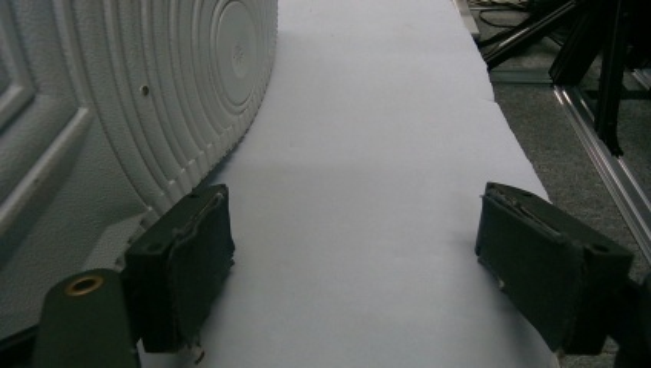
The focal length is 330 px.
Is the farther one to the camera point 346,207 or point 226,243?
point 346,207

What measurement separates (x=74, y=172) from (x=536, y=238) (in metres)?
0.097

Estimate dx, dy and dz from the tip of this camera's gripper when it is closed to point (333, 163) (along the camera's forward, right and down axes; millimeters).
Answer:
(16, -5, -14)

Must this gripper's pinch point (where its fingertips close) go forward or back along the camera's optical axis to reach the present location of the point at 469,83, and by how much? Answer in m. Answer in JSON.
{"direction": "forward", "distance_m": 0.043}

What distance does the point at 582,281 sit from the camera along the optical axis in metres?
0.060

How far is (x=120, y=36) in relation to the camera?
2.92 inches

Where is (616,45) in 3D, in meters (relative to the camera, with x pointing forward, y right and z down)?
(0.952, 0.836, -0.398)

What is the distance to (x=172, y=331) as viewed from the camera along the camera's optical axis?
0.063 m

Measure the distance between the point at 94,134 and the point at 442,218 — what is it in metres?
0.100

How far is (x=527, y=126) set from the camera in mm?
1025

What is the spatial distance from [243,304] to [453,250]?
0.066m

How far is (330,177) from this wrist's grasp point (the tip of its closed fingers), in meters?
0.016

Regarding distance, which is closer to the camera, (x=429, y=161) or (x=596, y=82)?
(x=429, y=161)

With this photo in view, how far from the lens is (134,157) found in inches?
3.22

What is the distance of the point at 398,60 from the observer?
17.0cm

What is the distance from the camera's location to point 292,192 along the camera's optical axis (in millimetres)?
120

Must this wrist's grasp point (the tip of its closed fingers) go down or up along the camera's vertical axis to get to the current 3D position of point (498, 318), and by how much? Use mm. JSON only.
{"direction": "down", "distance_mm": 29}

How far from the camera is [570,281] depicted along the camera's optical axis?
0.062m

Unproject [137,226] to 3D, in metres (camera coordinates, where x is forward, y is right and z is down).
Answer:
(0.077, -0.043, 0.010)

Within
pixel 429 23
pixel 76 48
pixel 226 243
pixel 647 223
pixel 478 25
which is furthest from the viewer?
pixel 478 25

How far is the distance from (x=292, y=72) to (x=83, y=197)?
118 millimetres

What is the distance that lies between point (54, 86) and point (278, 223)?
0.069 m

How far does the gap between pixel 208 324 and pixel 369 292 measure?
0.045m

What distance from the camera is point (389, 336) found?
0.089 metres

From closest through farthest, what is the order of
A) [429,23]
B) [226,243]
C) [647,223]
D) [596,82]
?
[226,243] < [429,23] < [647,223] < [596,82]

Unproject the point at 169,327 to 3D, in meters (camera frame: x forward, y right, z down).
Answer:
(0.063, -0.029, 0.027)

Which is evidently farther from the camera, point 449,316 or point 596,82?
point 596,82
